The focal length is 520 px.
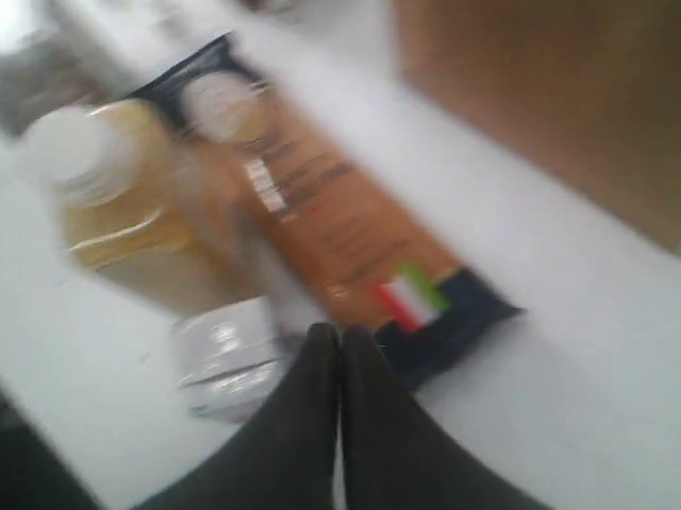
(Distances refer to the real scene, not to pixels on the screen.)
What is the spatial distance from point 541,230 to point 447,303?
8.5cm

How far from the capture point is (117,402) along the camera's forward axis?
327mm

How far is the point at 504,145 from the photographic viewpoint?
36.8cm

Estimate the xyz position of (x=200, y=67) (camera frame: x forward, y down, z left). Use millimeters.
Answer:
(404, -127, 106)

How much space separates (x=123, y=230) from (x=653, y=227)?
0.287m

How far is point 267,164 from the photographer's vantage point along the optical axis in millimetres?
362

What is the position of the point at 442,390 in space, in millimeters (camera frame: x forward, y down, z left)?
(306, 91, -60)

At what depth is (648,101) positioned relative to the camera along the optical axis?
239 mm

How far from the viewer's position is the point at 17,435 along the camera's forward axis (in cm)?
32.2

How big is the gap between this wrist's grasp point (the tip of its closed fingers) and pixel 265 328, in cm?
10.5

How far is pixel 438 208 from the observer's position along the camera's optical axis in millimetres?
359

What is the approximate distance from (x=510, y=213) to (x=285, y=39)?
23.8 cm

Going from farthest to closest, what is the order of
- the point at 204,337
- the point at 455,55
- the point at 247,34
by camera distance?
the point at 247,34 → the point at 455,55 → the point at 204,337

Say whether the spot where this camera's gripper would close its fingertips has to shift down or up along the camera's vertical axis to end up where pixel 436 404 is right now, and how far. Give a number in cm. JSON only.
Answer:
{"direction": "down", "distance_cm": 6.7}

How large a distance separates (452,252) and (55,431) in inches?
10.63

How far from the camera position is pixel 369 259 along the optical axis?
1.076 feet

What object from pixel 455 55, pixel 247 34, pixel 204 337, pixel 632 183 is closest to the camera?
pixel 204 337

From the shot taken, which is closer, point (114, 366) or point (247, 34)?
point (114, 366)

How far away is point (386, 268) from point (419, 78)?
0.151m

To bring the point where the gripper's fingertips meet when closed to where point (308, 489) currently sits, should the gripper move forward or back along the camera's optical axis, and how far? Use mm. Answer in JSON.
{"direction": "back", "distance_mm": 58}

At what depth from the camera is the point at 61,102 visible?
1.290ft

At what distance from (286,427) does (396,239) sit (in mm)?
262

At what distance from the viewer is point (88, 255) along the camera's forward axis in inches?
8.89

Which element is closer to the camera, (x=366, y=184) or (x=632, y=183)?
(x=632, y=183)

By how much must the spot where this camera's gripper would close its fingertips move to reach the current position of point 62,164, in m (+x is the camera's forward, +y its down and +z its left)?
(0.089, -0.059, 0.109)

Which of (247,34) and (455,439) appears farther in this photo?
(247,34)

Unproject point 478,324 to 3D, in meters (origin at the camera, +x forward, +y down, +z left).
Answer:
(0.315, 0.055, -0.084)
